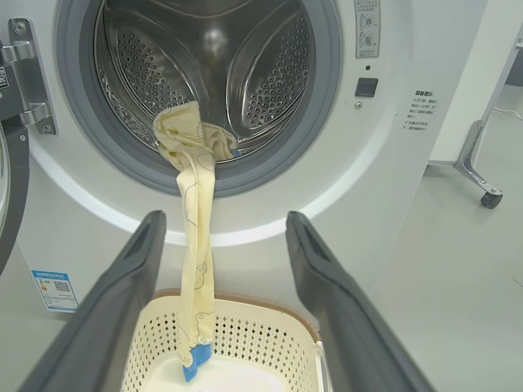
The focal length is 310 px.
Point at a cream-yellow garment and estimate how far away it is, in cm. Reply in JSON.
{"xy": [197, 143], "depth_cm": 48.8}
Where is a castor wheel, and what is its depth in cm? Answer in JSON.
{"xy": [489, 201], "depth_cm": 97.8}
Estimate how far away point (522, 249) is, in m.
0.815
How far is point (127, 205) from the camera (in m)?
0.467
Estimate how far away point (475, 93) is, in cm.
98.5
